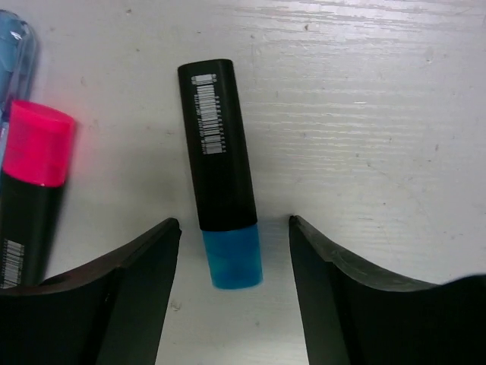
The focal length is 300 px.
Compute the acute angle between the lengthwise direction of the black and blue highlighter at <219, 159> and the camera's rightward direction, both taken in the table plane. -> 83 degrees
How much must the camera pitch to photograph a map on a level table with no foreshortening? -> 16 degrees
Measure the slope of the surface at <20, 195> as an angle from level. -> 3 degrees
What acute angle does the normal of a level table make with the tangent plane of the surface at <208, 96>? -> 84 degrees
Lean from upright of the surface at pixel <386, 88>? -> 90 degrees
